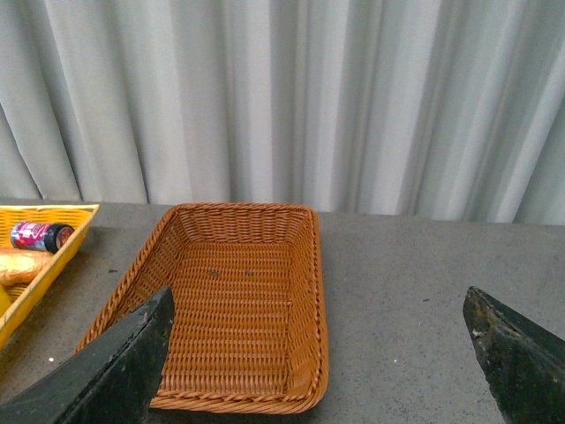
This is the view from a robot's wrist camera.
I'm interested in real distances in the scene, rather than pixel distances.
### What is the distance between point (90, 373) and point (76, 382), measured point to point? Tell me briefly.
distance from point (90, 373) to point (76, 382) is roughly 0.1in

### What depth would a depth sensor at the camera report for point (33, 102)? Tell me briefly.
The distance between the lens and point (33, 102) is 24.4in.

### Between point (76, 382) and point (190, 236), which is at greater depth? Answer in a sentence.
Of point (76, 382) and point (190, 236), the one with the larger depth is point (190, 236).

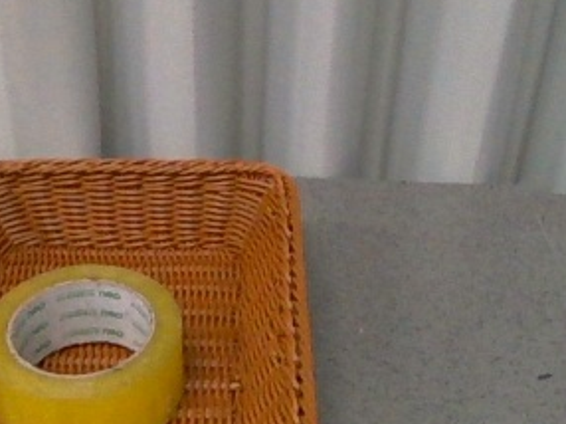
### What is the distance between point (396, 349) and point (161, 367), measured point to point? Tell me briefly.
distance from point (396, 349) to point (161, 367) is roughly 6.9in

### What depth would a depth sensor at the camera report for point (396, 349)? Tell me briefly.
The distance between the lens and point (396, 349) is 20.6in.

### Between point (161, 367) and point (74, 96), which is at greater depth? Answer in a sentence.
Of point (161, 367) and point (74, 96), the one with the larger depth is point (74, 96).

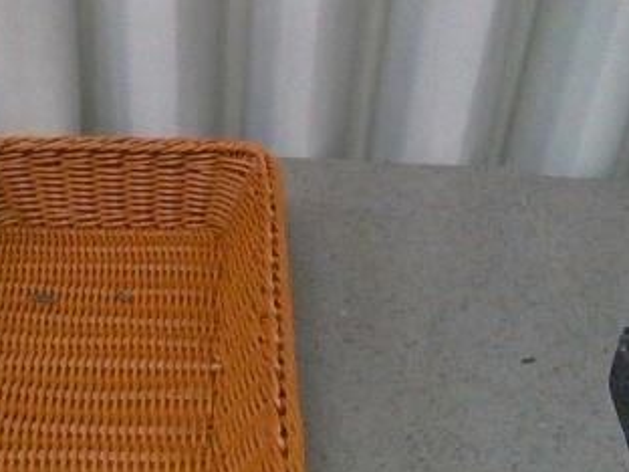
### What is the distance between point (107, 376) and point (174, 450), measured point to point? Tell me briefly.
distance from point (107, 376) to point (174, 450) is roughly 2.6in

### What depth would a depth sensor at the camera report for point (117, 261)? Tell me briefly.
The distance between the lens and point (117, 261) is 21.3in.

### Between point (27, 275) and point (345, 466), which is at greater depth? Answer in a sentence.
Of point (27, 275) and point (345, 466), the one with the larger depth is point (27, 275).

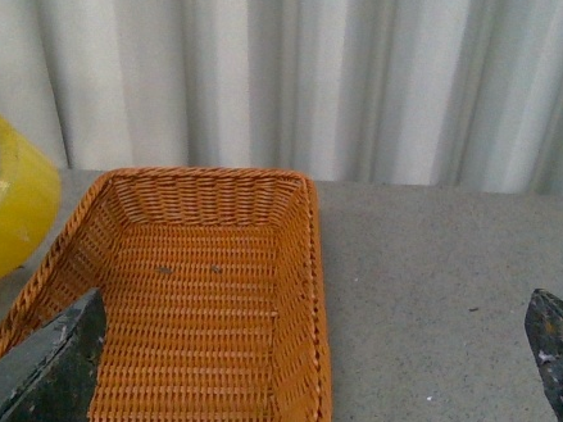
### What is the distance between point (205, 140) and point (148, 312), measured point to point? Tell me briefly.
distance from point (205, 140) to point (148, 312) is roughly 12.1in

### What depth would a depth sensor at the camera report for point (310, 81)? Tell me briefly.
The distance between the lens and point (310, 81) is 26.3in.

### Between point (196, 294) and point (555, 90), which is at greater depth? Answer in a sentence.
Of point (196, 294) and point (555, 90), the one with the larger depth is point (555, 90).

